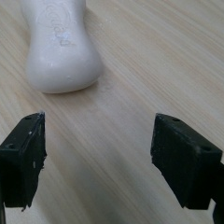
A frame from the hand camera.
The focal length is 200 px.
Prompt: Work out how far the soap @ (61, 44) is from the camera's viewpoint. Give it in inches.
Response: Depth: 5 inches.

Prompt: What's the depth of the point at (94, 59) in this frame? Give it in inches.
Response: About 5 inches from the camera.

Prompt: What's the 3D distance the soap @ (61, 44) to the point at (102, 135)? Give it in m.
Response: I get 0.07 meters.

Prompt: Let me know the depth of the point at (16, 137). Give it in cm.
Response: Roughly 7 centimeters from the viewpoint.

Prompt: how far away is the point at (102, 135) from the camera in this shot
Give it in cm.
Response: 14 centimeters from the camera.

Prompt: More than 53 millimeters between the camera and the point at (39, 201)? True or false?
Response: true

